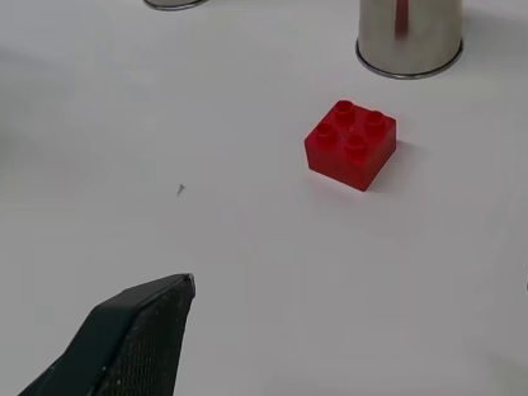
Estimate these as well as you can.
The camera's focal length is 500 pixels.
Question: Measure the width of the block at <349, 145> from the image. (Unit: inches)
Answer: 1.5in

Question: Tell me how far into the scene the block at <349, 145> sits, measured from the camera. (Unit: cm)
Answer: 21.8cm

